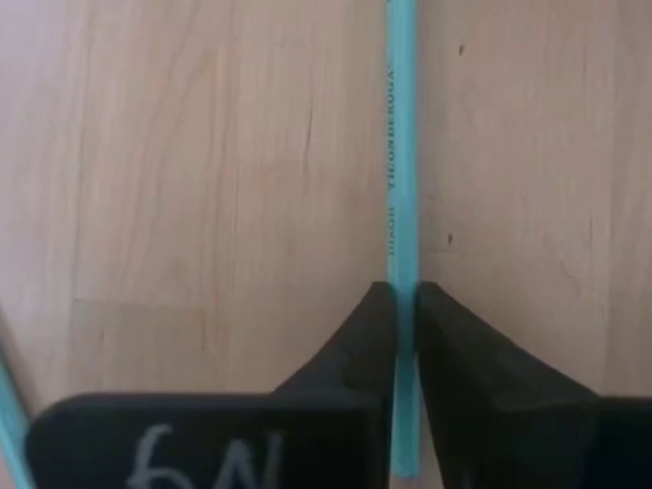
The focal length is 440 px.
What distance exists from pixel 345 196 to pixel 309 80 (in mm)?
20

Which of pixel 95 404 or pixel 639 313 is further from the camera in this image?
pixel 639 313

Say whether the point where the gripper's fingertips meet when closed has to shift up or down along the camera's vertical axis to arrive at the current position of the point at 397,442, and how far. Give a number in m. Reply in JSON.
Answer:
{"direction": "down", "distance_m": 0.017}

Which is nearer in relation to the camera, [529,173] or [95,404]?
[95,404]

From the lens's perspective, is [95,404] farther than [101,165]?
No

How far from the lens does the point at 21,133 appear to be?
0.084 metres

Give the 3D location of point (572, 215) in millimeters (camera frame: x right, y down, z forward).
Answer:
(39, -5, 67)

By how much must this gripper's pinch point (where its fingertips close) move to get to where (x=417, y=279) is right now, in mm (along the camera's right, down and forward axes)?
(-4, -12, -36)

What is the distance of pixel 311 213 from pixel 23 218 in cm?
5.4

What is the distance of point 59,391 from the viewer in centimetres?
8.7

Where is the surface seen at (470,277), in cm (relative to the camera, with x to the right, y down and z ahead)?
(2.4, 0.5, 7.0)

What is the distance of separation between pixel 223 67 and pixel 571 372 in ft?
0.256

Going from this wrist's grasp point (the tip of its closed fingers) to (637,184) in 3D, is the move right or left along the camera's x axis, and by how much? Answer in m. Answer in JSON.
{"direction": "right", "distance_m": 0.031}

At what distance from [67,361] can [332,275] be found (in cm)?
5.3

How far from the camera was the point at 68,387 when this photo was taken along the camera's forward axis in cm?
8.6

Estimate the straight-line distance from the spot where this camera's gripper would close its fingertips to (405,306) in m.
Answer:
0.036

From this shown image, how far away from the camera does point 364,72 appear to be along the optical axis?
7.2 cm

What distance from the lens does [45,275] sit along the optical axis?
0.085 meters

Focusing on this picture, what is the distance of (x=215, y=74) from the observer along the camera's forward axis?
0.251 feet

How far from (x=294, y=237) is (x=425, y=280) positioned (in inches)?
0.91

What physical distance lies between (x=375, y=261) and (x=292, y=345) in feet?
0.067

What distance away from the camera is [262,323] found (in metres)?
0.078

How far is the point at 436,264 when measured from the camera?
71 millimetres

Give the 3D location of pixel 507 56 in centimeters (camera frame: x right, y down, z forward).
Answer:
(2.9, -3.0, 6.7)

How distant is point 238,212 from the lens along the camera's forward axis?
77 mm
